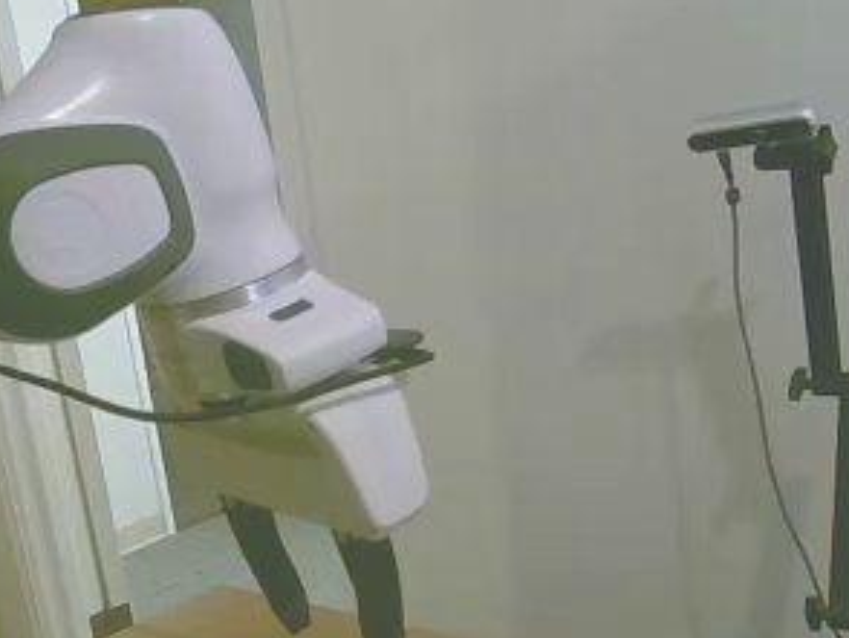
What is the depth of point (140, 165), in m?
0.47
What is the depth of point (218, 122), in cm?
50.7
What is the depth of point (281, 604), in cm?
66.7
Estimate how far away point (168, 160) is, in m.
0.49
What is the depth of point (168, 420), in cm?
64.7
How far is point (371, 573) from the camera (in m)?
0.58
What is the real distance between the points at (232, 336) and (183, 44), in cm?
12.8
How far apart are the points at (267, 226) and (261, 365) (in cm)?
7.2
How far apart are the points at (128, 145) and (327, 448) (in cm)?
15.9
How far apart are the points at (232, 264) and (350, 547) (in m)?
0.15
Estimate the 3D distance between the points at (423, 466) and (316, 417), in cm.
5.9
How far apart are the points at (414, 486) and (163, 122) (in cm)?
19.7
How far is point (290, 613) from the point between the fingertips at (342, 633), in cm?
4.1
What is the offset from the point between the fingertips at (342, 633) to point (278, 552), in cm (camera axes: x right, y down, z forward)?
-3.7, -4.5, 1.4
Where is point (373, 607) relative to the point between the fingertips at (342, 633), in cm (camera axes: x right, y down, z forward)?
1.9, -2.2, -5.8
